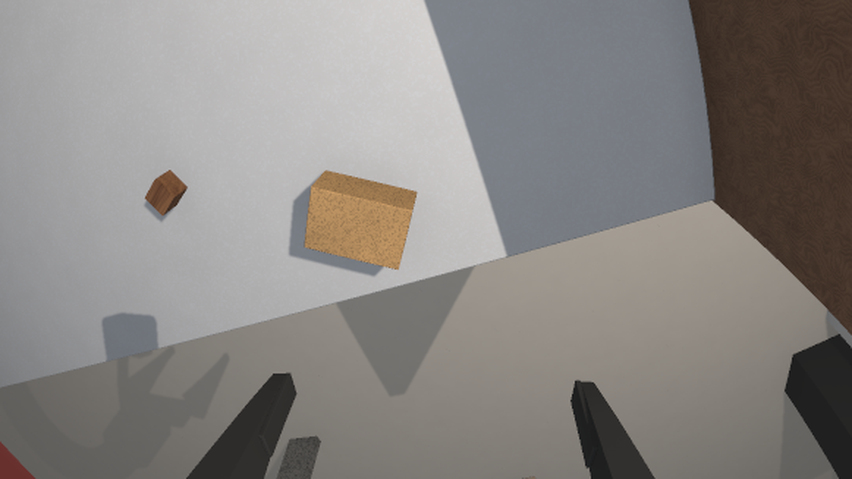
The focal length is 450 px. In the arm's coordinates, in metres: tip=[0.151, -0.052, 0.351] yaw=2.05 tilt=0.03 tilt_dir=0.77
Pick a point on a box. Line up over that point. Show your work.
Box: pixel (358, 218)
Spot straight below the gripper: (452, 146)
Gap right in the picture ≈ -0.074 m
Gap up in the picture ≈ -0.046 m
Picture right, in the arm's axes = (cos(yaw), sin(yaw)) = (cos(2.05), sin(2.05)) = (-0.461, 0.887)
Picture up, in the arm's axes = (-sin(yaw), cos(yaw)) = (-0.887, -0.461)
Move = gap right * picture right + gap up * picture up = -0.074 * (-0.461, 0.887) + (-0.046) * (-0.887, -0.461) = (0.075, -0.044) m
New position = tip + move = (0.151, -0.052) + (0.075, -0.044) = (0.226, -0.096) m
Length of the move = sqrt(0.075^2 + (-0.044)^2) = 0.087 m
Lined up before moving (within 0.02 m)? 0.087 >= 0.02, so no
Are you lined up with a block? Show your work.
Block: pixel (166, 192)
Spot straight below the gripper: (452, 146)
Gap right in the picture ≈ -0.268 m
Gap up in the picture ≈ -0.024 m
Picture right, in the arm's axes = (cos(yaw), sin(yaw)) = (cos(2.05), sin(2.05)) = (-0.461, 0.887)
Picture up, in the arm's axes = (-sin(yaw), cos(yaw)) = (-0.887, -0.461)
Move = gap right * picture right + gap up * picture up = -0.268 * (-0.461, 0.887) + (-0.024) * (-0.887, -0.461) = (0.145, -0.227) m
New position = tip + move = (0.151, -0.052) + (0.145, -0.227) = (0.296, -0.279) m
Length of the move = sqrt(0.145^2 + (-0.227)^2) = 0.269 m
Lined up (within 0.02 m)? 0.269 >= 0.02, so no
